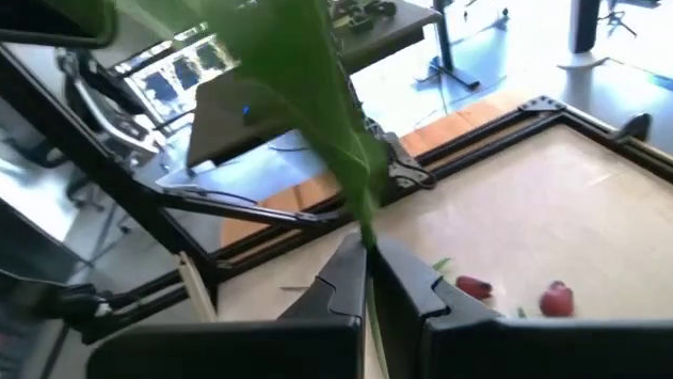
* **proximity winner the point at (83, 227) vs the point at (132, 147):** The point at (132, 147)
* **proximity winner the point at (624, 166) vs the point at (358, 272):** The point at (358, 272)
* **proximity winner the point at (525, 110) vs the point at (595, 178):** The point at (595, 178)
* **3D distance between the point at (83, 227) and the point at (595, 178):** 3531 millimetres
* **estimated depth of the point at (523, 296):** 445 millimetres
